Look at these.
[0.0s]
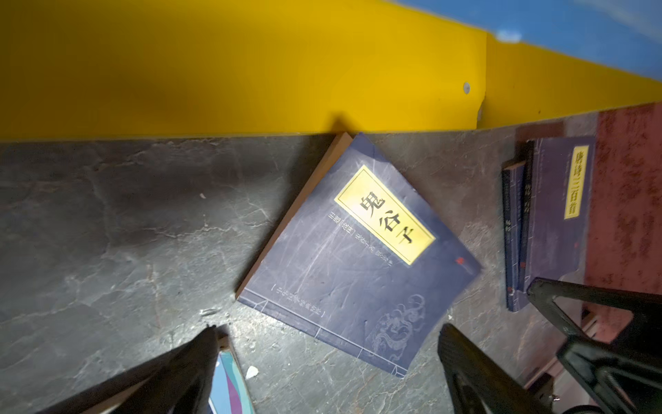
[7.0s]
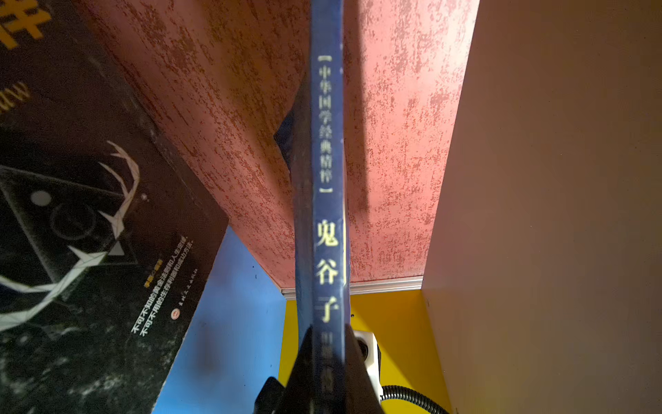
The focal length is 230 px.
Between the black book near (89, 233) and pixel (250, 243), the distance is 51.5 centimetres.
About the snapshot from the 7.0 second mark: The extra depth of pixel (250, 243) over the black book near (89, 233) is 50.0 centimetres.
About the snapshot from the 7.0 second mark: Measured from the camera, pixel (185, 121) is 35.1 centimetres away.
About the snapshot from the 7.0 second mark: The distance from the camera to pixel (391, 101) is 32.2 centimetres.
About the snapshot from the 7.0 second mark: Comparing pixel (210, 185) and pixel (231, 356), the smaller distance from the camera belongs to pixel (231, 356).
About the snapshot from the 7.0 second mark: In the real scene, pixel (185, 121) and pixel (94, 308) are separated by 30.7 centimetres, point to point.
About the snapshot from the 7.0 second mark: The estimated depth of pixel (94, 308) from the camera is 11.3 centimetres.
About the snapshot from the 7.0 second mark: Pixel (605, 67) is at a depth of 7.8 centimetres.
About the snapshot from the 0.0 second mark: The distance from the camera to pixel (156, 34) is 11.4 centimetres.
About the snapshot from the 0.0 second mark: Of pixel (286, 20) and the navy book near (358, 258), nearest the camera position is pixel (286, 20).
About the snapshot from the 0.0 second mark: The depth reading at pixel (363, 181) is 16.0 centimetres.
